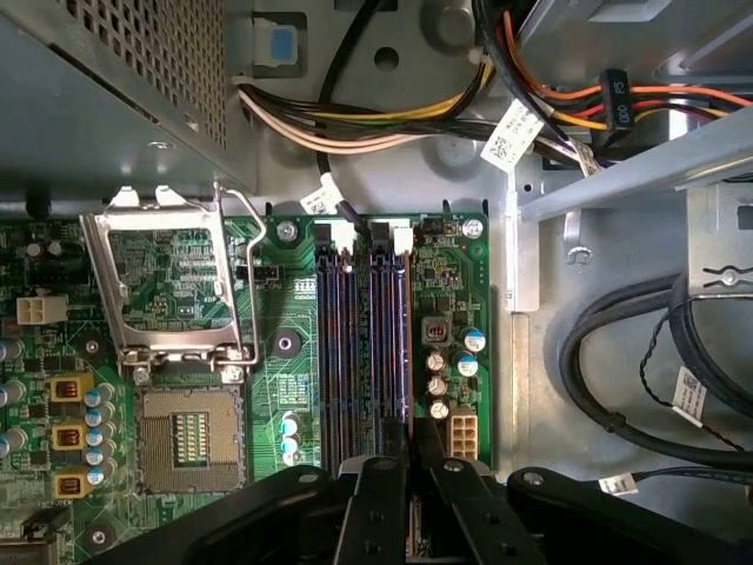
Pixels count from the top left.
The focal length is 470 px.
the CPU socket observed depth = 0.179 meters
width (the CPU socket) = 0.041 meters
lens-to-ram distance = 0.169 meters
